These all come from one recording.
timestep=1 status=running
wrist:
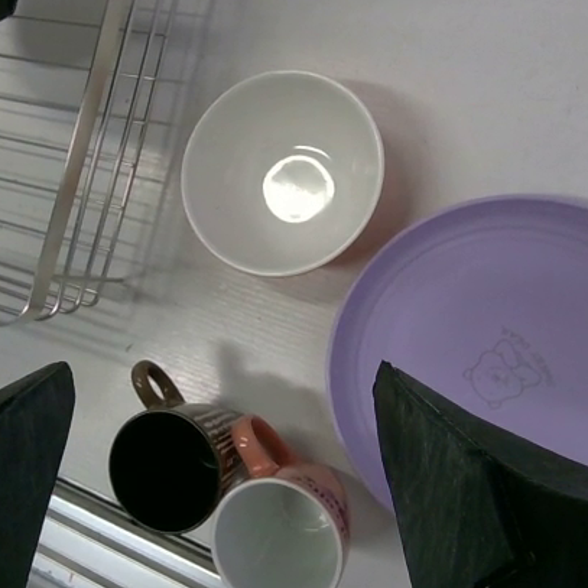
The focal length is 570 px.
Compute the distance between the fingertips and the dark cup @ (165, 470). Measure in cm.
Approx. 21.2cm
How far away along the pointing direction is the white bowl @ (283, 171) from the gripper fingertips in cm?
Approx. 22.6cm
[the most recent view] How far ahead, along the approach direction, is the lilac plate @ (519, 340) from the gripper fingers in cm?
Approx. 11.3cm
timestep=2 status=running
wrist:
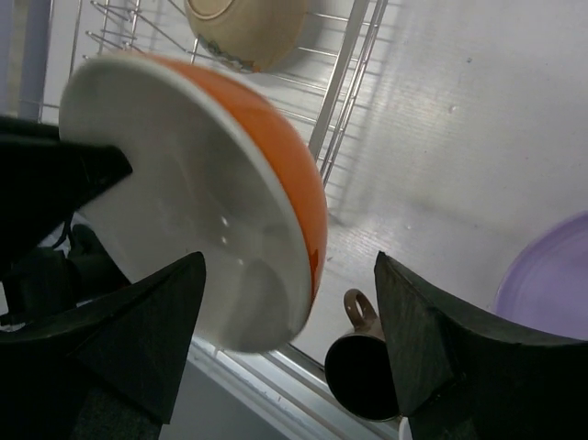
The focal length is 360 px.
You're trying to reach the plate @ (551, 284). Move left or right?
Right
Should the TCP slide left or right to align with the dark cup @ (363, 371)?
Right
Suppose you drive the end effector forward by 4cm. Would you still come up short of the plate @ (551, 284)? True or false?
True
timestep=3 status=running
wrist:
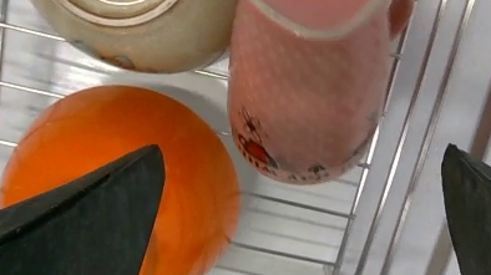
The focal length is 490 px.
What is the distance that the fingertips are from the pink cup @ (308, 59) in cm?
Approx. 3.3cm
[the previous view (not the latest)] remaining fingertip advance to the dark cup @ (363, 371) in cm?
Approx. 1.1cm
